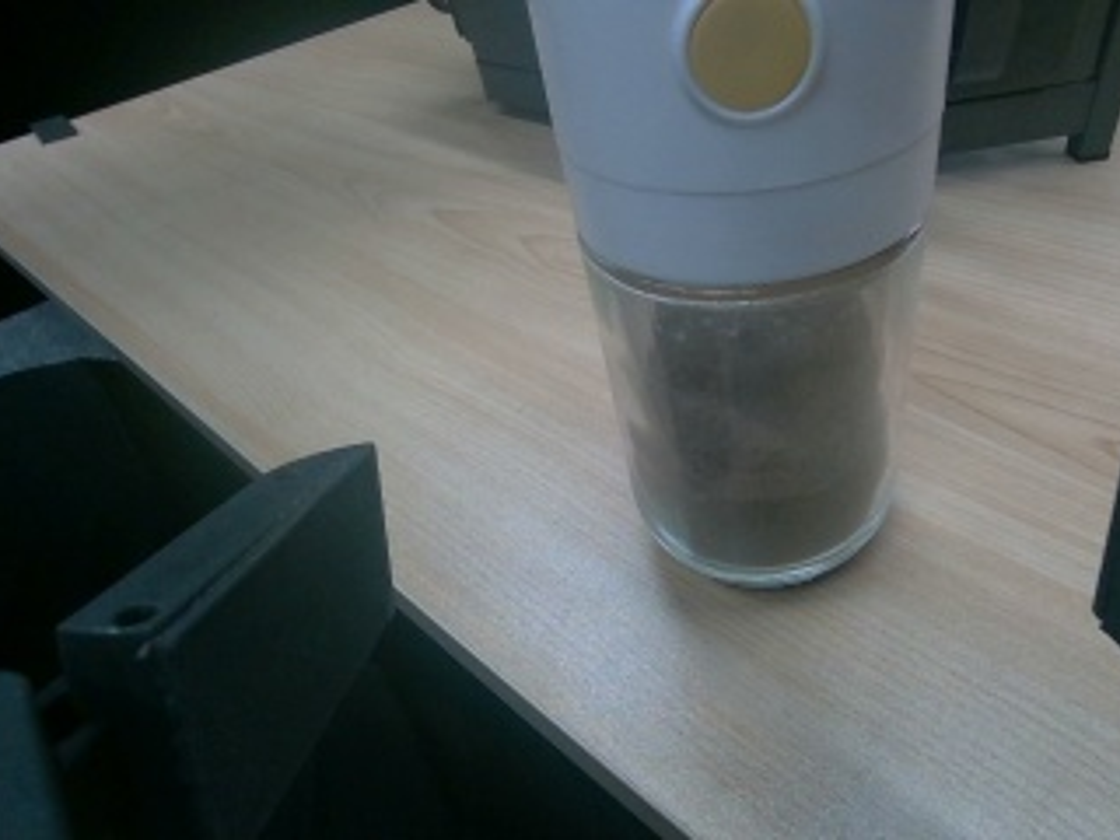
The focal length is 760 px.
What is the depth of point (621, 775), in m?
0.14
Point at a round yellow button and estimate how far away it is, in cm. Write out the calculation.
Pixel: (750, 47)
Edge pixels: (687, 56), (810, 56)
Apparent size = 810 - 687 = 123 px
Real size ≈ 1.4 cm
Depth = focal length × real size / apparent size = 760 × 1.4 / 123 = 8.7 cm
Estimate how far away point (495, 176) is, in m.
0.35
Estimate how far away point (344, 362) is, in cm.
24.6
